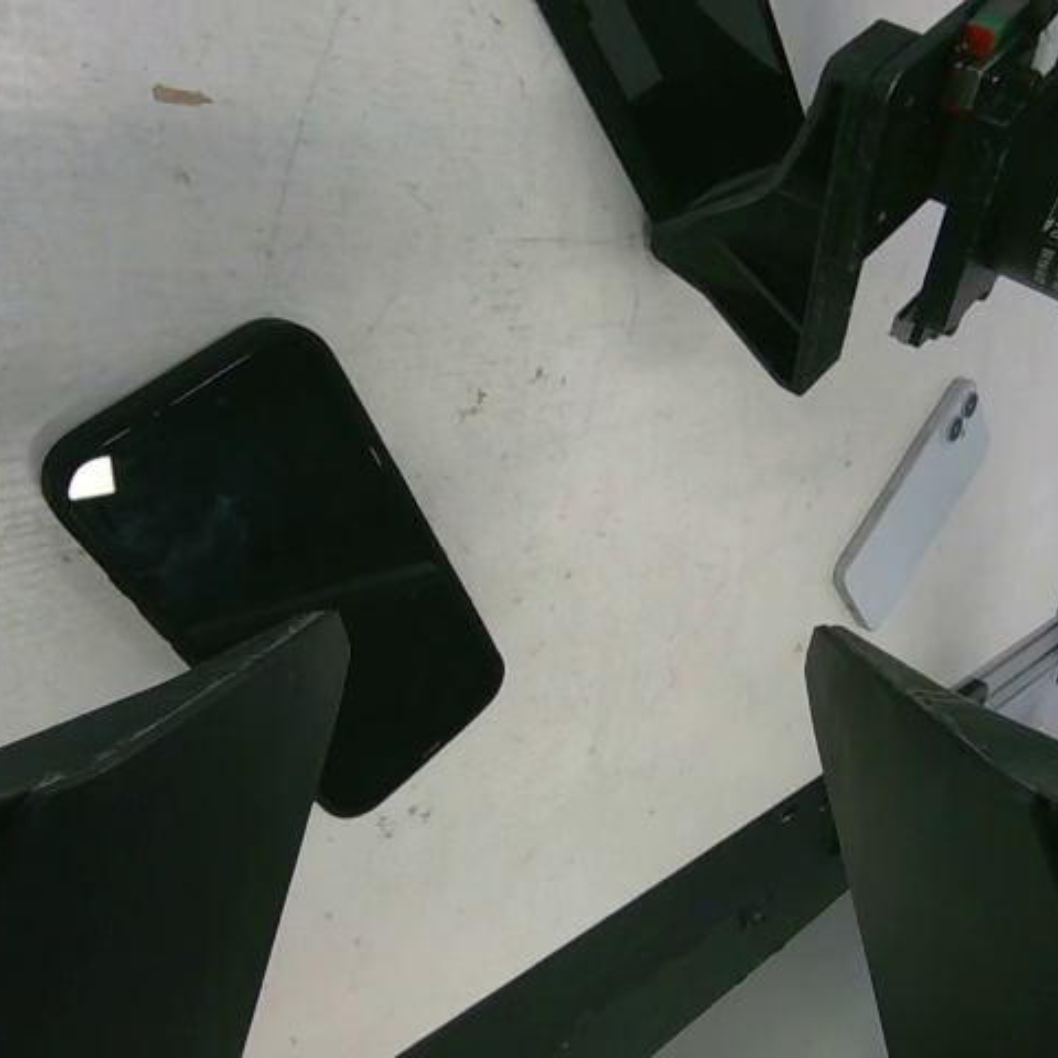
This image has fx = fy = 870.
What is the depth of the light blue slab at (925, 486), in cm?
50.8
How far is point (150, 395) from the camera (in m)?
0.201
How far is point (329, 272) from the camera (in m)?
0.228
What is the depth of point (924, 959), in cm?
9.6
